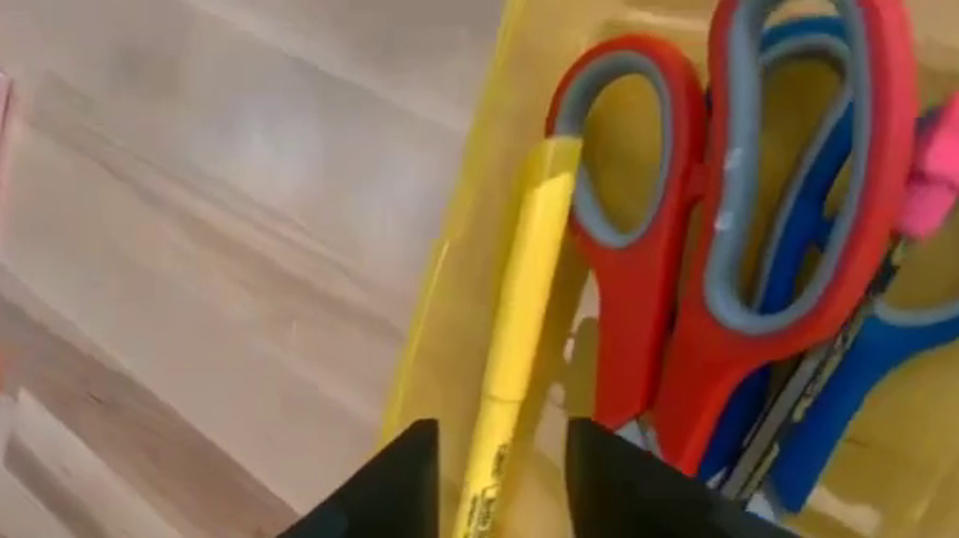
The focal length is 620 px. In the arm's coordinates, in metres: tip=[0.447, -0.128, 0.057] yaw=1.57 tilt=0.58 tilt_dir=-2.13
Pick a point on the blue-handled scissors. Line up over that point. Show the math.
Blue-handled scissors: pixel (887, 345)
Where the gripper would land: (598, 396)
Error right in the picture ≈ 0.060 m
Error up in the picture ≈ 0.015 m
Picture right, in the arm's axes = (cos(yaw), sin(yaw)) = (cos(1.57), sin(1.57)) = (0.001, 1.000)
Picture up, in the arm's axes = (-sin(yaw), cos(yaw)) = (-1.000, 0.001)
Move = error right · picture right + error up · picture up = 0.060 · (0.001, 1.000) + 0.015 · (-1.000, 0.001) = (-0.015, 0.060) m
New position = tip + move = (0.447, -0.128) + (-0.015, 0.060) = (0.432, -0.068) m
Length of the move = √((-0.015)² + 0.060²) = 0.062 m
Lined up already (within 0.02 m)? 0.062 ≥ 0.02, so no
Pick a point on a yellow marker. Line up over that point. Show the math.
Yellow marker: pixel (501, 383)
Where the gripper would land: (598, 396)
Error right in the picture ≈ -0.021 m
Error up in the picture ≈ 0.003 m
Picture right, in the arm's axes = (cos(yaw), sin(yaw)) = (cos(1.57), sin(1.57)) = (0.001, 1.000)
Picture up, in the arm's axes = (-sin(yaw), cos(yaw)) = (-1.000, 0.001)
Move = error right · picture right + error up · picture up = -0.021 · (0.001, 1.000) + 0.003 · (-1.000, 0.001) = (-0.003, -0.021) m
New position = tip + move = (0.447, -0.128) + (-0.003, -0.021) = (0.444, -0.149) m
Length of the move = √((-0.003)² + (-0.021)²) = 0.021 m
Lined up already (within 0.02 m)? 0.021 ≥ 0.02, so no
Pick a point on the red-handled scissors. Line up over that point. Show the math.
Red-handled scissors: pixel (666, 281)
Where the gripper would land: (598, 396)
Error right in the picture ≈ 0.020 m
Error up in the picture ≈ 0.028 m
Picture right, in the arm's axes = (cos(yaw), sin(yaw)) = (cos(1.57), sin(1.57)) = (0.001, 1.000)
Picture up, in the arm's axes = (-sin(yaw), cos(yaw)) = (-1.000, 0.001)
Move = error right · picture right + error up · picture up = 0.020 · (0.001, 1.000) + 0.028 · (-1.000, 0.001) = (-0.028, 0.020) m
New position = tip + move = (0.447, -0.128) + (-0.028, 0.020) = (0.419, -0.108) m
Length of the move = √((-0.028)² + 0.020²) = 0.034 m
Lined up already (within 0.02 m)? 0.034 ≥ 0.02, so no
